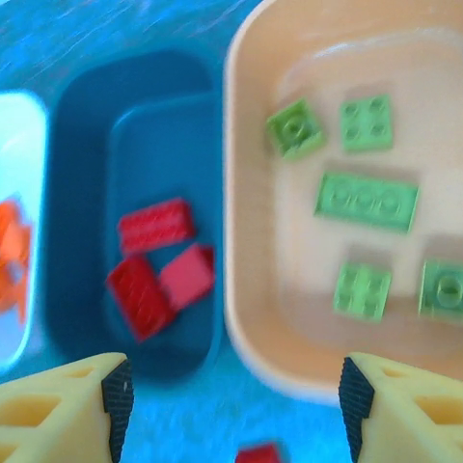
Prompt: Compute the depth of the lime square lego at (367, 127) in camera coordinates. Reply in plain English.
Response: From where the picture was taken, the lime square lego at (367, 127) is about 24.6 cm away.

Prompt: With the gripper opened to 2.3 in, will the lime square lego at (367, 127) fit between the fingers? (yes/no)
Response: Yes

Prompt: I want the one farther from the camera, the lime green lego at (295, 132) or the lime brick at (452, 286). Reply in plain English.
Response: Out of the lime green lego at (295, 132) and the lime brick at (452, 286), the one further from the camera is the lime green lego.

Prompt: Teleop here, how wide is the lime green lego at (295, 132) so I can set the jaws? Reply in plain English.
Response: In reality, the lime green lego at (295, 132) is 3.3 cm wide.

